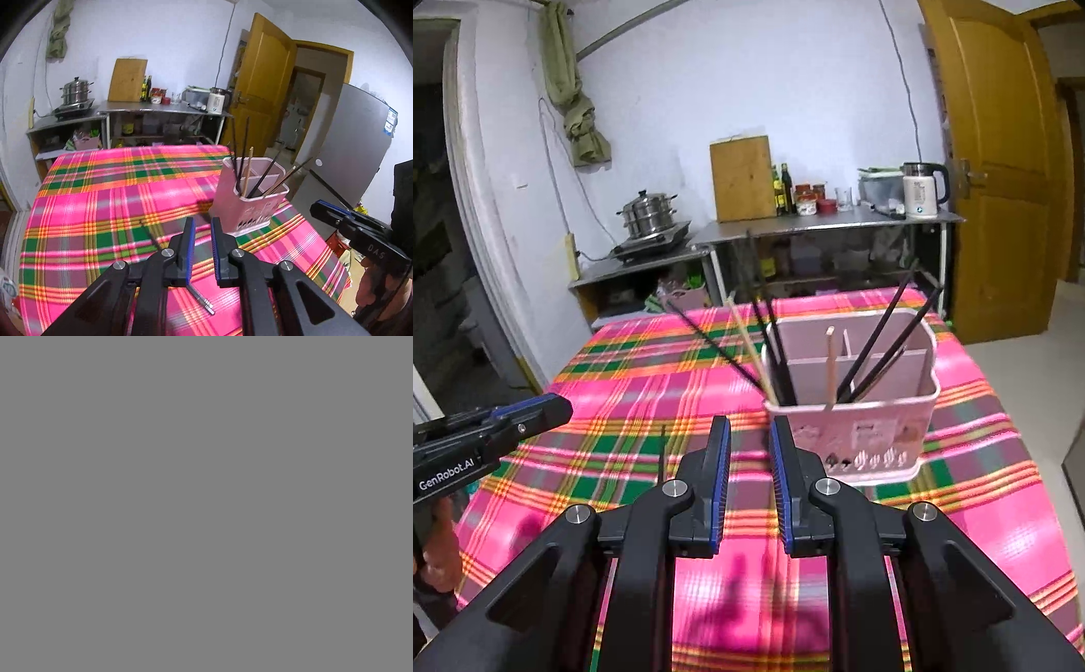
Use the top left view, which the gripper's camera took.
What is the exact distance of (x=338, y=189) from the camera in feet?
2.734

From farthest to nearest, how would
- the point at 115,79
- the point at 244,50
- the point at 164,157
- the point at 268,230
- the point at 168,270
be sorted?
the point at 244,50 > the point at 115,79 > the point at 164,157 > the point at 268,230 > the point at 168,270

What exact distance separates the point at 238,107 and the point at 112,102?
4.093 ft

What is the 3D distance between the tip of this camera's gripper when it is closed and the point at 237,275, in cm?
6.9

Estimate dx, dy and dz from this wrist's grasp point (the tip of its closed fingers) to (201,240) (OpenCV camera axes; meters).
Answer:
(-0.005, 0.087, 0.178)

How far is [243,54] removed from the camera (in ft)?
3.998

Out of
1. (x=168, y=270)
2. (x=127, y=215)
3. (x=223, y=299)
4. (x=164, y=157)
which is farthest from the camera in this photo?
(x=164, y=157)

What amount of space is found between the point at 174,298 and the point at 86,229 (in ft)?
0.722

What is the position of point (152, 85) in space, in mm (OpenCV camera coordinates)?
(-526, -953, 1310)

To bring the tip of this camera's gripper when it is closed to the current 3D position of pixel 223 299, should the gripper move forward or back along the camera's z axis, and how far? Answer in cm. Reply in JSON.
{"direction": "forward", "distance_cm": 8.2}

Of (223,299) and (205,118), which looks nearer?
(223,299)

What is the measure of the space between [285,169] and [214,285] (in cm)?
273.7

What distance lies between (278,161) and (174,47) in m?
2.510

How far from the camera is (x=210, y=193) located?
1.448 ft

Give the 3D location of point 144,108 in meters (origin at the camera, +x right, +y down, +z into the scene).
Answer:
(-0.470, -0.560, 1.077)

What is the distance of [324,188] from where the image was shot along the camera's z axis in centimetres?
94.0

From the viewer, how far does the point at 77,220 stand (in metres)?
0.255

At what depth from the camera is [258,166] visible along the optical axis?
373 millimetres

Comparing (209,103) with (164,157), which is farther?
(209,103)

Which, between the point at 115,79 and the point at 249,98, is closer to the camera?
the point at 115,79

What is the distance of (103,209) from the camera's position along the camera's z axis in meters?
0.303

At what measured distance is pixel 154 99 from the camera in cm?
128.9

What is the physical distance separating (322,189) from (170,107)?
139.0cm

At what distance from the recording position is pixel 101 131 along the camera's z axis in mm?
998

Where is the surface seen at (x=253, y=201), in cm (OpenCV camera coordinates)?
(9.0, 3.9, 28.0)

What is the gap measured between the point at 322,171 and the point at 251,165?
3.209 ft

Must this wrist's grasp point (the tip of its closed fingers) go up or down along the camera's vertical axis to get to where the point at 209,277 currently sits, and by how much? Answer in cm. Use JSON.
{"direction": "down", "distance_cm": 13.6}
